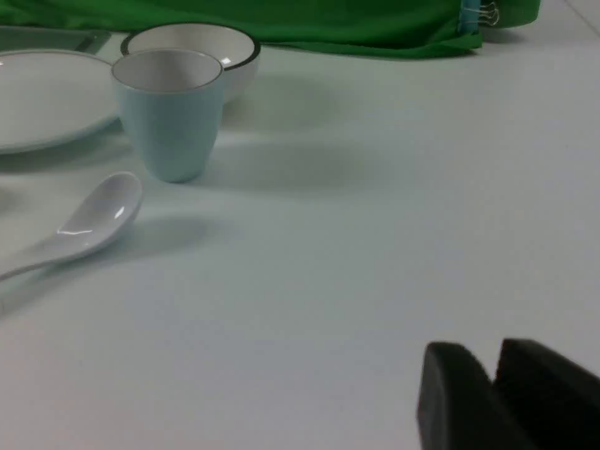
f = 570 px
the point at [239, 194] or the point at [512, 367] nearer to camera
The point at [512, 367].
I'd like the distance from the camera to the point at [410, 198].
Around 0.392 meters.
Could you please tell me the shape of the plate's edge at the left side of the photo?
The plate's visible edge is smoothly curved and rounded.
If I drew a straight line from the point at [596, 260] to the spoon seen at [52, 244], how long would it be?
Around 0.325 meters.
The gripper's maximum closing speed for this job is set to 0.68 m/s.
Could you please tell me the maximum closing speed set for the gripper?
0.68 m/s
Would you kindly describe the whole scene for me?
A pale tabletop holds a light blue cup, a white bowl with a dark rim, a white plate and a white spoon, all gathered toward the left. Green fabric runs along the back, and dark gripper fingers show at the lower right. Much of the table is empty.
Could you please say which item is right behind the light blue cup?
A white bowl with a dark rim is right behind the cup.
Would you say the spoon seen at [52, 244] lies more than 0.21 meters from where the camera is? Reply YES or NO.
YES.
